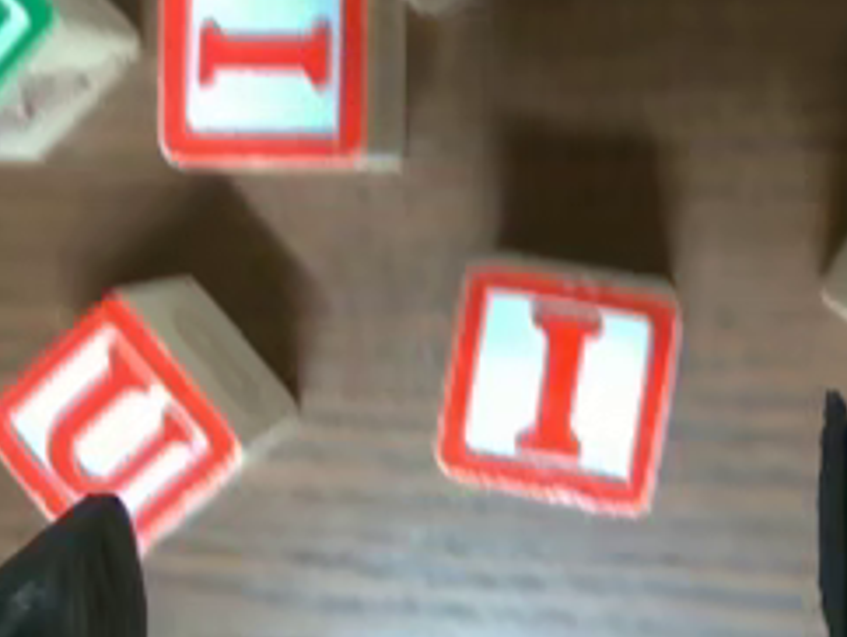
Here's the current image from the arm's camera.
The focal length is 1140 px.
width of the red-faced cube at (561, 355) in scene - 0.03 m.
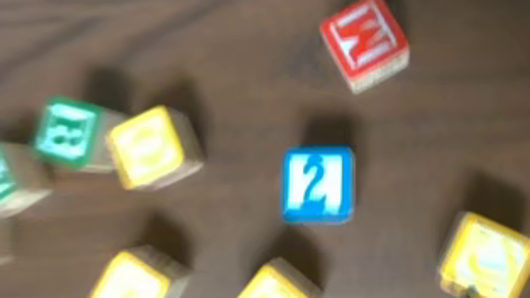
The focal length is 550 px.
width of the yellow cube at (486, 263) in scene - 0.03 m.
